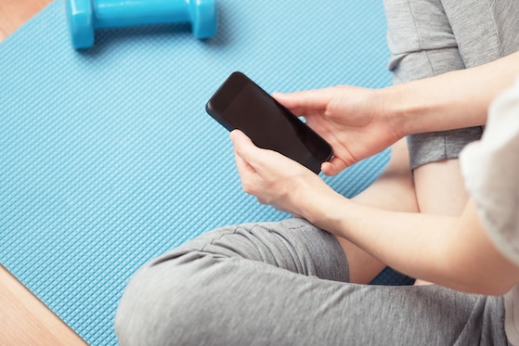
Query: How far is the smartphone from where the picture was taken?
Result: 0.967 metres.
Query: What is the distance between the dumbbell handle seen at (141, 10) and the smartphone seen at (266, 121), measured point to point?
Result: 0.221 metres.
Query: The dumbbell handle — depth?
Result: 1.076 metres.
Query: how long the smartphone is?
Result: 0.131 metres.
